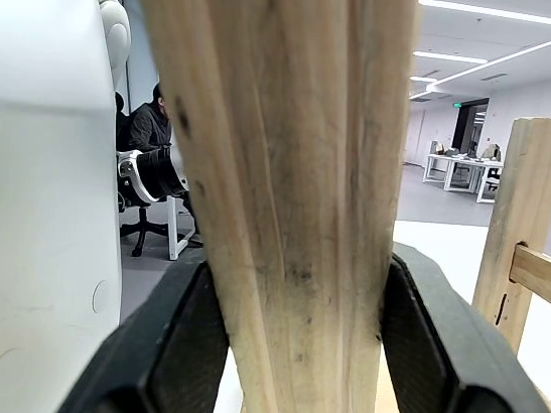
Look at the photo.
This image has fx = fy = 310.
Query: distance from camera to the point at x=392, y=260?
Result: 7.4 centimeters
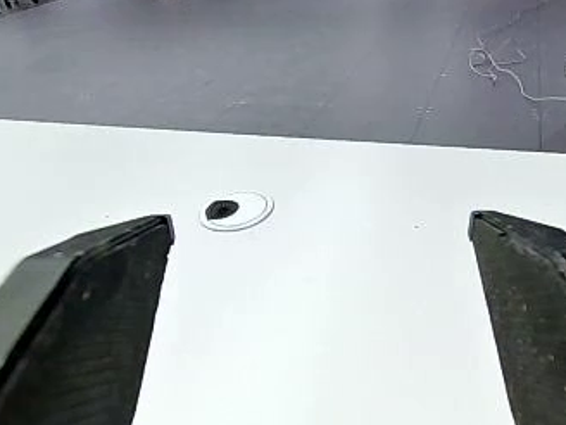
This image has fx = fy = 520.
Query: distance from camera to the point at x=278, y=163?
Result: 48.1 centimeters
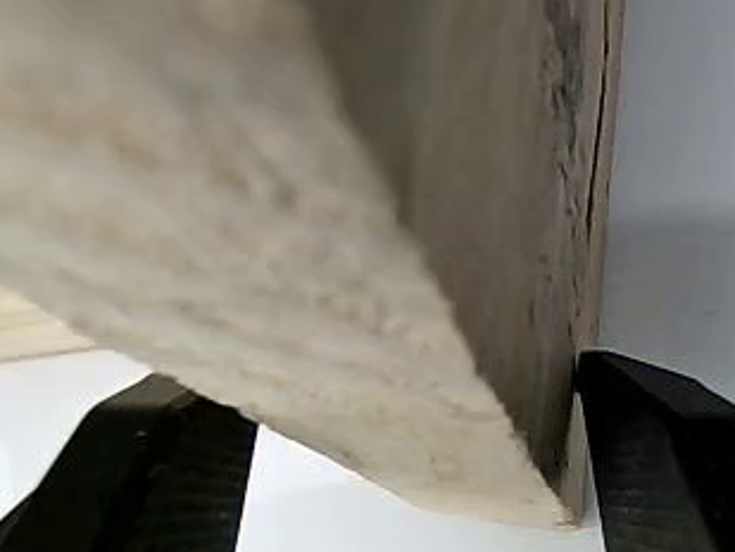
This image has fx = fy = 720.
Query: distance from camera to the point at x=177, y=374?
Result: 6.6 centimeters
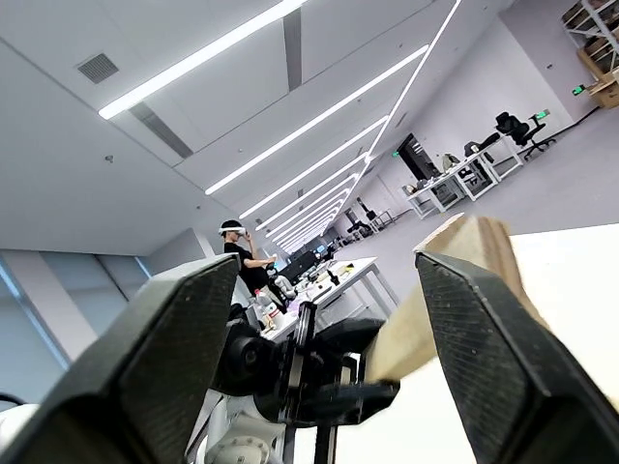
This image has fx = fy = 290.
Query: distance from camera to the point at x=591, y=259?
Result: 45.6 centimeters
